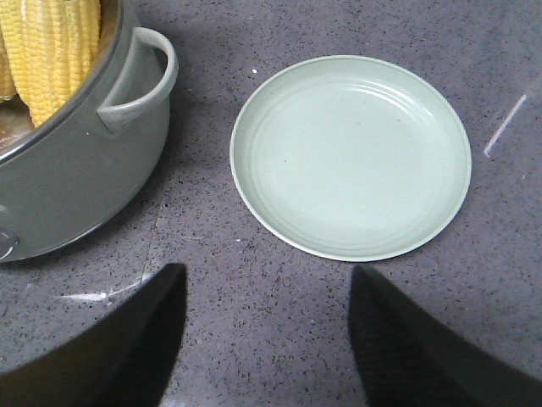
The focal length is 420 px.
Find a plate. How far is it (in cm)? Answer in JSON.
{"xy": [351, 150], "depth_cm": 36.7}
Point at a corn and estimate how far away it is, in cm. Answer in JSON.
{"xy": [52, 36], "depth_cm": 26.8}
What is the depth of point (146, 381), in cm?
8.5
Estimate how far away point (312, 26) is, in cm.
44.7
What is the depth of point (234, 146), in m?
0.352
